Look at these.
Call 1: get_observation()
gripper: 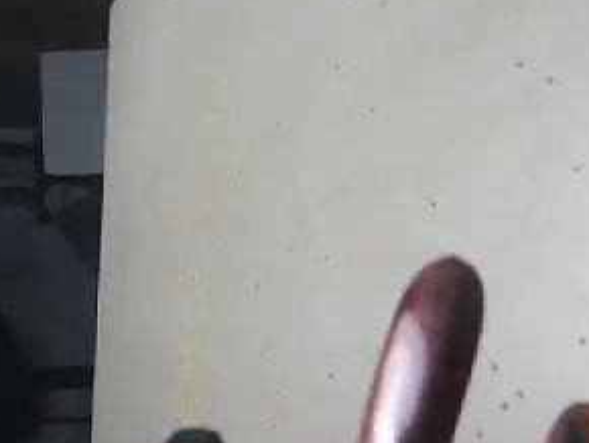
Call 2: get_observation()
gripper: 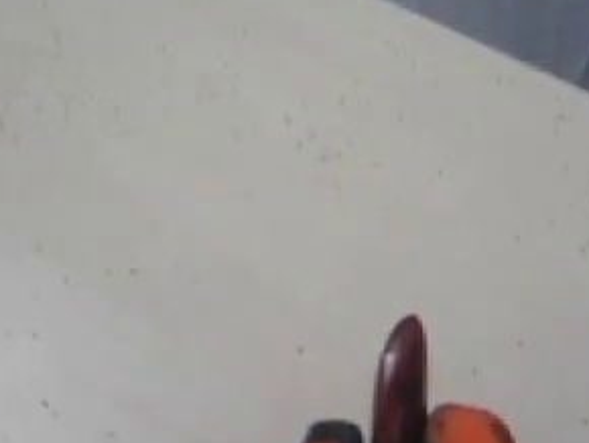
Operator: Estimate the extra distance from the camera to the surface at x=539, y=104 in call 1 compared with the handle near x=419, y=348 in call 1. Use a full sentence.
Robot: The surface at x=539, y=104 in call 1 is farther from the camera than the handle near x=419, y=348 in call 1 by 9.0 centimetres.
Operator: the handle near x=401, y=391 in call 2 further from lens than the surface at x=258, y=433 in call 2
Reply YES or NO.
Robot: NO
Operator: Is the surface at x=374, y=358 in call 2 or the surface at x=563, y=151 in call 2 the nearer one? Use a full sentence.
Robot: Of the surface at x=374, y=358 in call 2 and the surface at x=563, y=151 in call 2, the camera is closer to the surface at x=374, y=358 in call 2.
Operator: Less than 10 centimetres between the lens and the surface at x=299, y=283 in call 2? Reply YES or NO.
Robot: NO
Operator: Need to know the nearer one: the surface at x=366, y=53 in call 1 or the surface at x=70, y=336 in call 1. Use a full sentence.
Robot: Measured from the camera, the closer of the surface at x=366, y=53 in call 1 and the surface at x=70, y=336 in call 1 is the surface at x=366, y=53 in call 1.
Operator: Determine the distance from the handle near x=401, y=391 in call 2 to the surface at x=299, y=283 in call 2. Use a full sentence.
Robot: The distance of the handle near x=401, y=391 in call 2 from the surface at x=299, y=283 in call 2 is about 19.8 centimetres.
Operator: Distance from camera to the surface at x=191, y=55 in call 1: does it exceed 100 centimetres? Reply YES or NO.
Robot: NO
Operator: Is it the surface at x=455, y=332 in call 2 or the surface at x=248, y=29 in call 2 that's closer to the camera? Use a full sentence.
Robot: Between the surface at x=248, y=29 in call 2 and the surface at x=455, y=332 in call 2, the nearer to the camera turns out to be the surface at x=455, y=332 in call 2.
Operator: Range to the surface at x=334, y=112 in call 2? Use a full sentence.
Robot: From the lens, the surface at x=334, y=112 in call 2 is about 36.8 centimetres away.
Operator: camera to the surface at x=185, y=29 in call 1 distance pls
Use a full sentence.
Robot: The distance between the lens and the surface at x=185, y=29 in call 1 is 58.7 centimetres.
